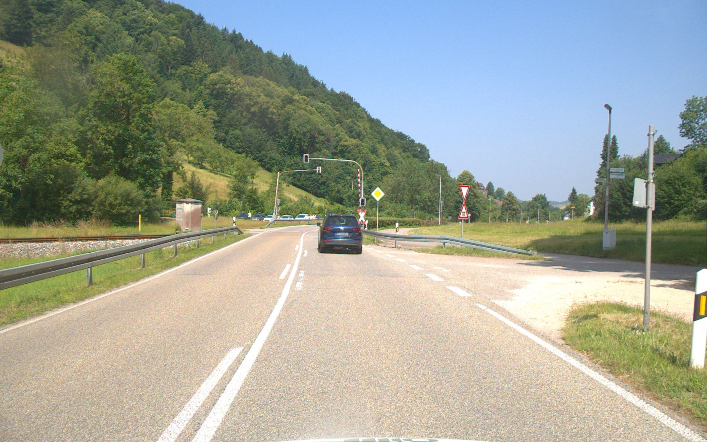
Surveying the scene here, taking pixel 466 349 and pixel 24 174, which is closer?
pixel 466 349

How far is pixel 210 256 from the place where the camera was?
21.4 meters

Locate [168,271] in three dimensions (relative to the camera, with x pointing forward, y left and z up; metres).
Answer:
(16.14, 5.17, -1.41)

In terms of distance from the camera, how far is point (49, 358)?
6.50 meters

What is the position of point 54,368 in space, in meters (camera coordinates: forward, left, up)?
(5.99, 3.07, -1.45)

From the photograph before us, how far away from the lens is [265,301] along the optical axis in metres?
10.8

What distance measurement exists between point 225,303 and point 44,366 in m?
4.61

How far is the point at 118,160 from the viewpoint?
6726 centimetres

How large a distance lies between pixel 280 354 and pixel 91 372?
1.94 metres

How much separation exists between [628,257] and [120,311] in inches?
818

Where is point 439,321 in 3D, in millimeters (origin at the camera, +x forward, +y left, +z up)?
(9087, -1226, -1508)

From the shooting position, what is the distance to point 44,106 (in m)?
49.9

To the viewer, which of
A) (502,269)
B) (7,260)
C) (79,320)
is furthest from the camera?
(7,260)

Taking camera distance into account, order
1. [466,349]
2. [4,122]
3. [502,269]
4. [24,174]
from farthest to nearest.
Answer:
[24,174] → [4,122] → [502,269] → [466,349]

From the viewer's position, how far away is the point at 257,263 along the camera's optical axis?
749 inches

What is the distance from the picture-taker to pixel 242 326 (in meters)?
8.38

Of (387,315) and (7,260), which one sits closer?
(387,315)

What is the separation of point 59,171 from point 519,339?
53.0 m

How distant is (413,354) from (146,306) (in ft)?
17.9

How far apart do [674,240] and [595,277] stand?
904cm

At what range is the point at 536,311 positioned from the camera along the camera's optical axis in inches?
413

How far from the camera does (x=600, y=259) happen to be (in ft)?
80.1

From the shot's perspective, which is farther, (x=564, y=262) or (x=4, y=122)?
(x=4, y=122)
